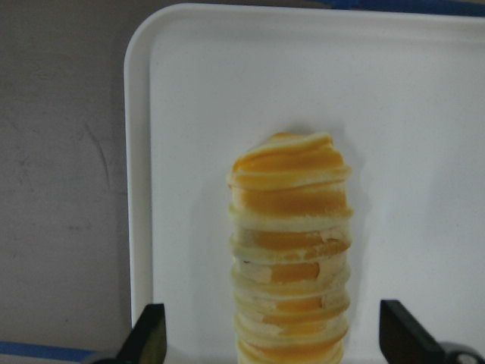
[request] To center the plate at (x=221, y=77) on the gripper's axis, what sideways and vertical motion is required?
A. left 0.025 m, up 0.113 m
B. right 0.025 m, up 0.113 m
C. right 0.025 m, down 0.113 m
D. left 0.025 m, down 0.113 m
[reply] A
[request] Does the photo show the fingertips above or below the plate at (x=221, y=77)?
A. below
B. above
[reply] A
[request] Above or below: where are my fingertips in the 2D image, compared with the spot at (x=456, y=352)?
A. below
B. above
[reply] B
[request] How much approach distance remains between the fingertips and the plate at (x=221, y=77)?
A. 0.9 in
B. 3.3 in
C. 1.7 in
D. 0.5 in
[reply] C
